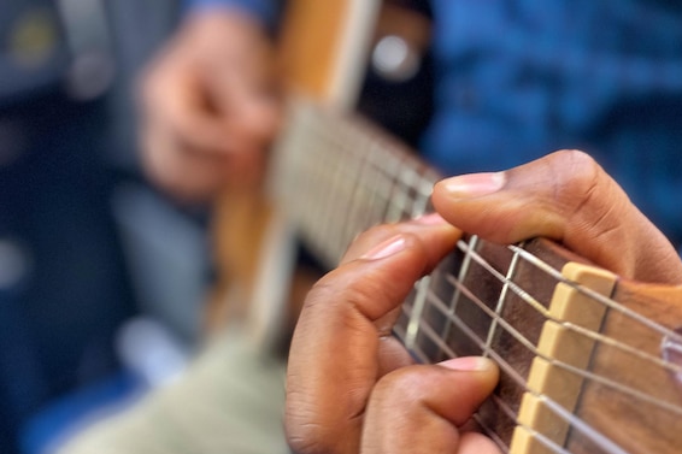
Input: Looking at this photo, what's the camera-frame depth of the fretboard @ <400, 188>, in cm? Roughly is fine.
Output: From the viewpoint of this photo, the fretboard @ <400, 188> is 51 cm away.
